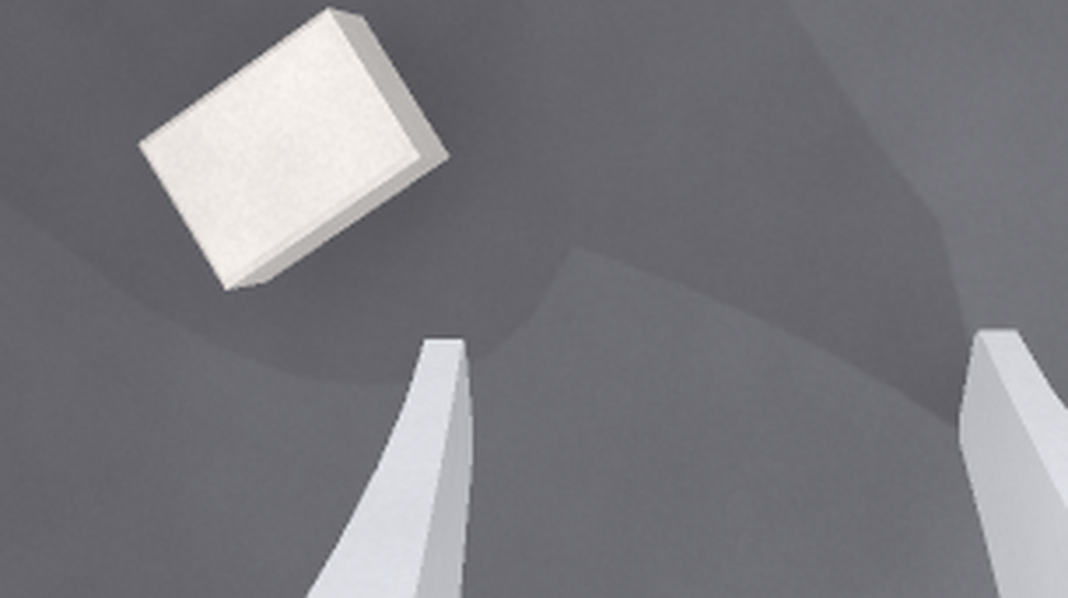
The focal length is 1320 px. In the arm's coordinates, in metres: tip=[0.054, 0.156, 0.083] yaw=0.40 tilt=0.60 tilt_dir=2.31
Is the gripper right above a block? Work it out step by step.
Block: at (292, 148)
Going straight down, the gripper lands at: (731, 368)
Offset right in the picture ~ -0.051 m
Offset up in the picture ~ 0.027 m
Picture right, in the arm's axes = (cos(yaw), sin(yaw)) = (cos(0.40), sin(0.40)) = (0.921, 0.389)
Picture up, in the arm's axes = (-sin(yaw), cos(yaw)) = (-0.389, 0.921)
Move = offset right * picture right + offset up * picture up = -0.051 * (0.921, 0.389) + 0.027 * (-0.389, 0.921) = (-0.057, 0.005) m
New position = tip + move = (0.054, 0.156) + (-0.057, 0.005) = (-0.003, 0.161) m
Distance to move = sqrt((-0.057)**2 + 0.005**2) = 0.057 m
Lined up (within 0.02 m)? 0.057 >= 0.02, so no
